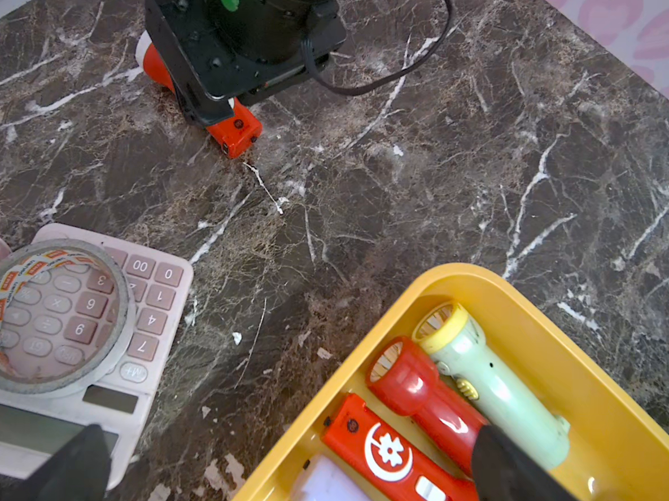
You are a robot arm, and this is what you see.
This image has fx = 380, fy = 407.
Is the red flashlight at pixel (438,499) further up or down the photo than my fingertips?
The red flashlight at pixel (438,499) is further down in the photo.
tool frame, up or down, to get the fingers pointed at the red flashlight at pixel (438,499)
For pointing at the red flashlight at pixel (438,499), the required vertical shift in the gripper frame is down.
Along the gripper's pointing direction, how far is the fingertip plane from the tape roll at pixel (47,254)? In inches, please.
That'd be 6.1 inches.
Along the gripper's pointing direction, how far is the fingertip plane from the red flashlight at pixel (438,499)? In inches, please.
That'd be 3.0 inches.
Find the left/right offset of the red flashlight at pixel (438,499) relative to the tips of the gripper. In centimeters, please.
Roughly 9.2 centimeters to the right for the red flashlight at pixel (438,499).
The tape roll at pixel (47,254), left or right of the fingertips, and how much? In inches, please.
Should be 6.4 inches to the left.
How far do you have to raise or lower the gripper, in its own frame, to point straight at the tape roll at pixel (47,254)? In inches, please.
The up/down move of the end effector in its own frame that lines it up with the tape roll at pixel (47,254) is 1.6 inches down.
